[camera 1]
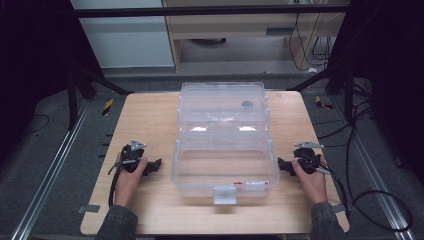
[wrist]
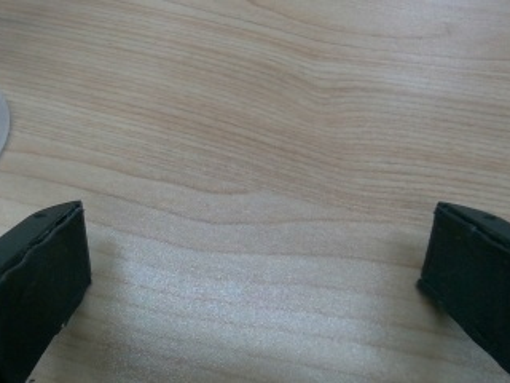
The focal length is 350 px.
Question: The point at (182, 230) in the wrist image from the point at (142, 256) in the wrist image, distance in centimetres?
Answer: 1.4

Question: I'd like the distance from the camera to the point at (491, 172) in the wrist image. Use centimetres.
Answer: 11.8

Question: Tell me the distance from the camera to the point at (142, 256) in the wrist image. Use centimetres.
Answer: 9.7

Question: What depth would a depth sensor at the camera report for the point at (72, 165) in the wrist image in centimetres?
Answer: 10.9

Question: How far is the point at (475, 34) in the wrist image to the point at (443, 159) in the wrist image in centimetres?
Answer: 6.7

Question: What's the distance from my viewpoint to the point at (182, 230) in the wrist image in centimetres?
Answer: 10.2

